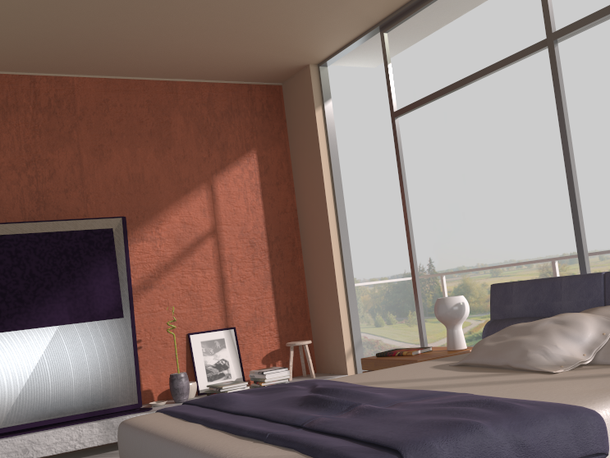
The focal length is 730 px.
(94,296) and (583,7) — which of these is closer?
(94,296)

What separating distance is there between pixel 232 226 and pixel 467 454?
5059 mm

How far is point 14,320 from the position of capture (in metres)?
5.43

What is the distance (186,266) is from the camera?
6585 mm

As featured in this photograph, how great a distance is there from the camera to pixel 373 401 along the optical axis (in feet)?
8.74

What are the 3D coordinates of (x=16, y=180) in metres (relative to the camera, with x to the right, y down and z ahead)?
(-2.36, -0.39, 6.00)

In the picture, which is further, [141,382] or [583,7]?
[583,7]

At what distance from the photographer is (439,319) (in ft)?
15.1

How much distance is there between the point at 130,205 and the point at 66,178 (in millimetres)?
578

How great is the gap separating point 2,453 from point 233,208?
290 centimetres

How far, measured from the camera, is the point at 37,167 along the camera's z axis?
6.09 metres

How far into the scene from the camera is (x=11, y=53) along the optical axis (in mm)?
5710

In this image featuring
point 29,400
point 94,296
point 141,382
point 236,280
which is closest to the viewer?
point 29,400

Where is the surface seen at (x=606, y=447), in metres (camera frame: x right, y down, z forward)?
(0.92, 0.66, 2.18)

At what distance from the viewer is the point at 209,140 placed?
6866 mm

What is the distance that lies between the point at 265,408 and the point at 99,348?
3166mm

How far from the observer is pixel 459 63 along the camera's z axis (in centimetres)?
2343

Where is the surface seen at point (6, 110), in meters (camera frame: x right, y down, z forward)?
(-2.45, -0.97, 6.05)

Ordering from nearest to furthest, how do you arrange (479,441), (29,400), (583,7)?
(479,441)
(29,400)
(583,7)

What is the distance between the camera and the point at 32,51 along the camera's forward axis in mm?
5708

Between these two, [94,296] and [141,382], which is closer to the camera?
[94,296]

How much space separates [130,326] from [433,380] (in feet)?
10.6

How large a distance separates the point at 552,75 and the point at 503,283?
4.28ft
